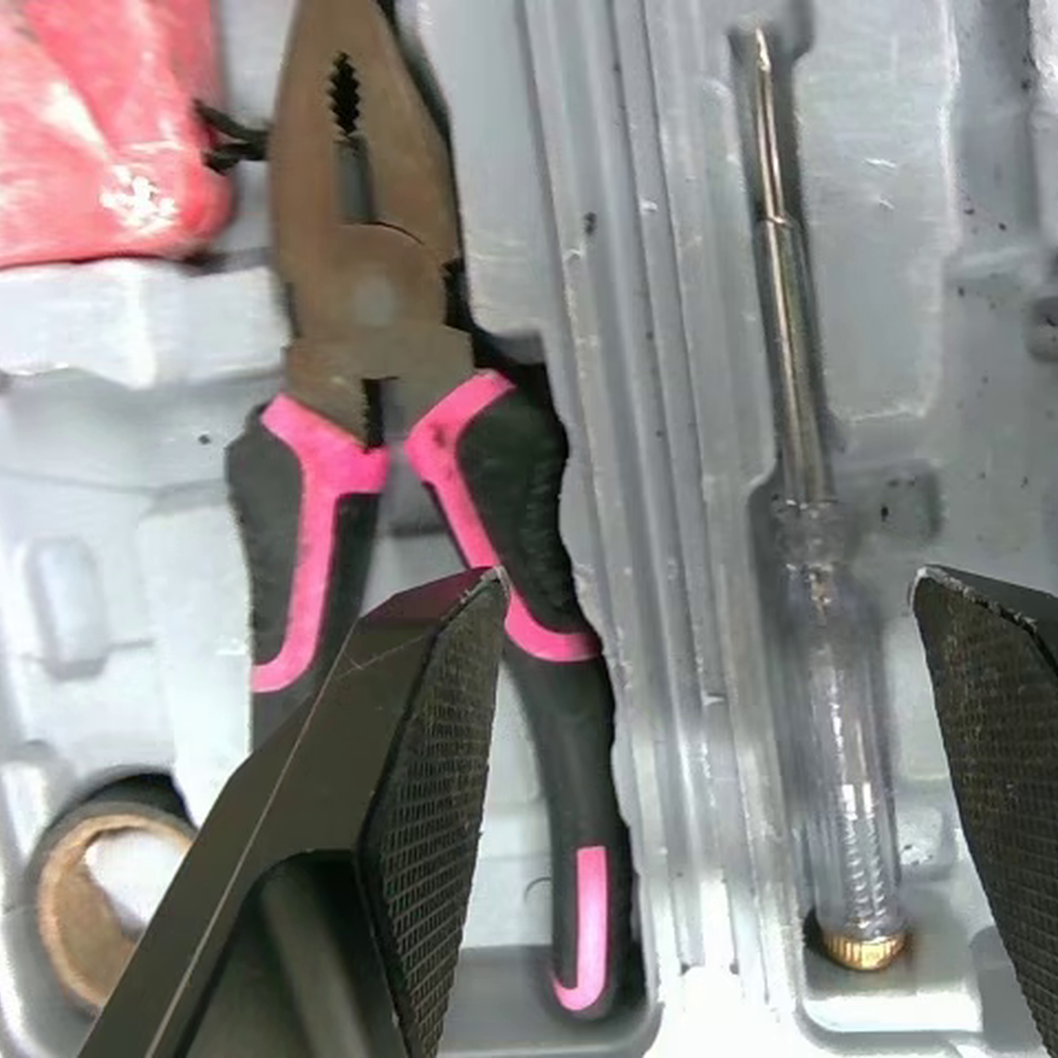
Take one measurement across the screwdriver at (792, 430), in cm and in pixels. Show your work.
Real span ~ 12.7 cm
Edge pixels: (744, 78), (866, 969)
Apparent span = sqrt((866 - 744)**2 + (969 - 78)**2) = 899 px
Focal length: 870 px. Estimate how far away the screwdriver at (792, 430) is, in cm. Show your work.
Distance = focal length * real span / apparent span = 870 * 12.7 / 899 = 12.3 cm
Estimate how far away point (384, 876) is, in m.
0.063
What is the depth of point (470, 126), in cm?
11.9
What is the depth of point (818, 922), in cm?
12.8
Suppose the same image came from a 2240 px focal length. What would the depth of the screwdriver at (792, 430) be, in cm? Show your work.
Distance = focal length * real span / apparent span = 2240 * 12.7 / 899 = 31.6 cm
